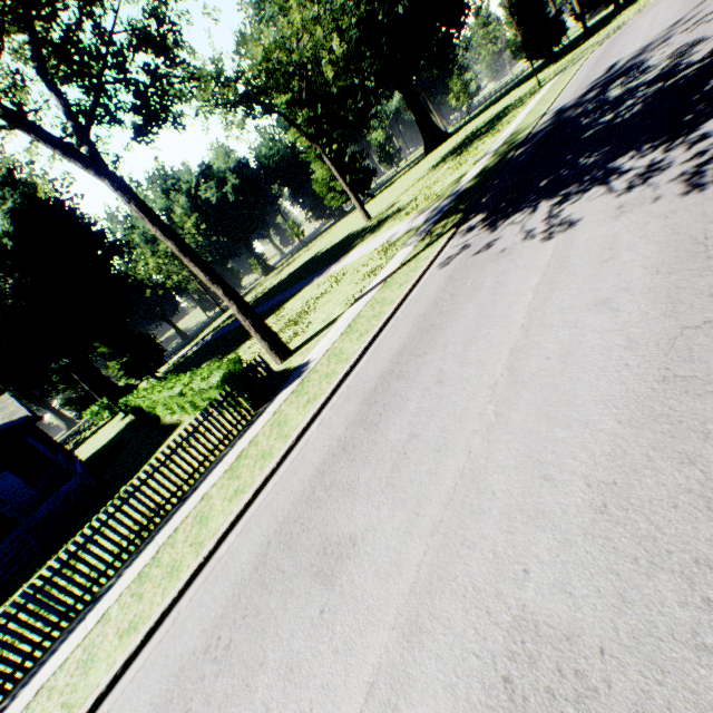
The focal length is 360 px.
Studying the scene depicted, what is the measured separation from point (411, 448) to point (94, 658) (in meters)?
6.61

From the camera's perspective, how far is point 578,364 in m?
4.69

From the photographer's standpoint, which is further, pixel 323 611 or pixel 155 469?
pixel 155 469

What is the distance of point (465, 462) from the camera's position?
460 cm

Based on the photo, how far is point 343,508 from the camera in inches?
211

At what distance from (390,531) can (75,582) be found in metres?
8.13

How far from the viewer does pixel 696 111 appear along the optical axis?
28.0 feet

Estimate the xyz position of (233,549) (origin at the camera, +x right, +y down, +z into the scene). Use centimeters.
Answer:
(-218, 342, 632)

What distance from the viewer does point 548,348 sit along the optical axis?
5.29m

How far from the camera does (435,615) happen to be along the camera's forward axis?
11.2 ft

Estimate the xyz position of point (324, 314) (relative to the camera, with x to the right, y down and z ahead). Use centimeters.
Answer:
(-143, -189, 1611)

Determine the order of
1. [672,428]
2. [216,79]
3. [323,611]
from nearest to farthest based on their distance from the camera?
1. [672,428]
2. [323,611]
3. [216,79]

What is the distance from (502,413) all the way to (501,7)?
110m

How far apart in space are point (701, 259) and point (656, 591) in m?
4.47

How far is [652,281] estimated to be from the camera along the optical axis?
504 cm

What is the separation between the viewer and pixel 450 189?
69.4 feet

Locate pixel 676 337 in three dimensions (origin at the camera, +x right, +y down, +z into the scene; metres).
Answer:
(3.69, -0.22, 4.11)

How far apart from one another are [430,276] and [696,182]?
6169 mm

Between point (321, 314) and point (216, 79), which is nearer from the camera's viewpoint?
point (321, 314)

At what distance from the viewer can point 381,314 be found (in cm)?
1091

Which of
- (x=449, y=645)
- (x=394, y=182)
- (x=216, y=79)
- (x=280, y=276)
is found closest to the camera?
(x=449, y=645)

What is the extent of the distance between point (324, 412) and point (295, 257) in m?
64.9

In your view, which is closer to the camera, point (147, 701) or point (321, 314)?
point (147, 701)
